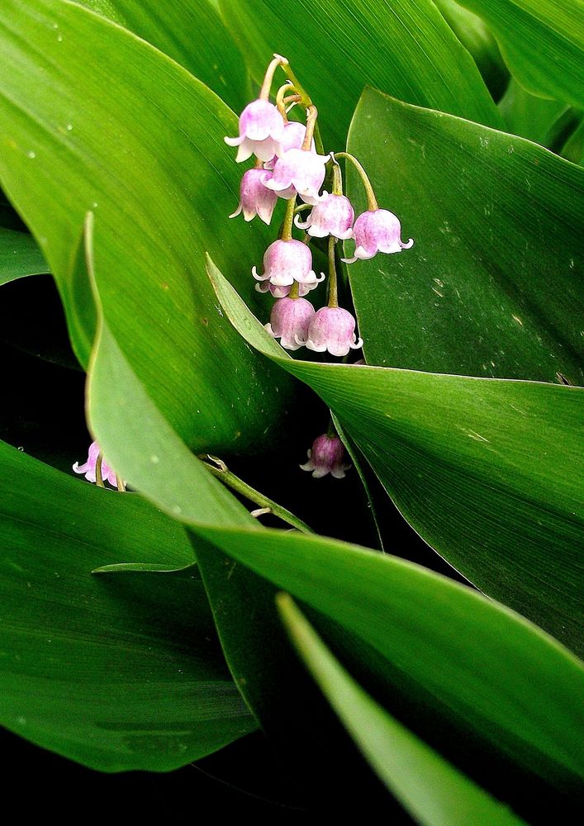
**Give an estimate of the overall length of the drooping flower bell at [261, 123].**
Roughly 0.6 inches.

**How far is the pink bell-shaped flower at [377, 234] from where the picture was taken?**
Roughly 5.9 inches.

